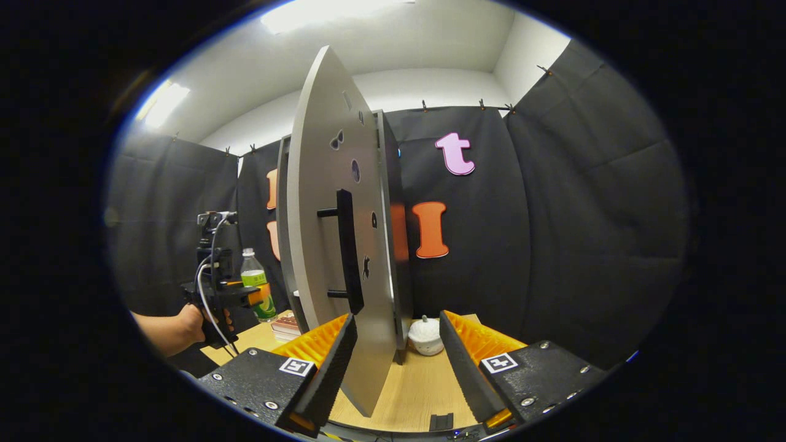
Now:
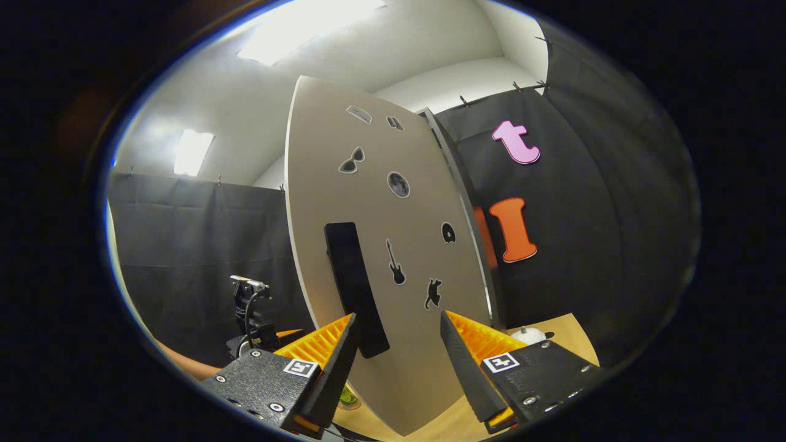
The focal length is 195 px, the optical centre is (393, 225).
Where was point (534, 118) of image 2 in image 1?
[483, 136]
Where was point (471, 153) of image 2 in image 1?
[410, 154]
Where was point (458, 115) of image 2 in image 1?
[412, 117]
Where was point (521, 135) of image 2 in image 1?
[462, 148]
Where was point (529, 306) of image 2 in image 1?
[432, 300]
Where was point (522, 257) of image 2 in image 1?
[434, 255]
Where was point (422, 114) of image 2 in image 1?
[373, 113]
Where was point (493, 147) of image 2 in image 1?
[432, 154]
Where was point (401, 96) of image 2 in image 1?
[370, 85]
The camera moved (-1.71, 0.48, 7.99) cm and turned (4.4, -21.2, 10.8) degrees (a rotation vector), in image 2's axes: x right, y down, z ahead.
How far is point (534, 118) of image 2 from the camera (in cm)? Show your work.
In image 1: (483, 136)
Lens distortion: too large to triangulate
Depth ≈ 70.0 cm
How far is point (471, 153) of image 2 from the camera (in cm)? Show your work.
In image 1: (410, 154)
Lens distortion: too large to triangulate
Depth ≈ 91.0 cm
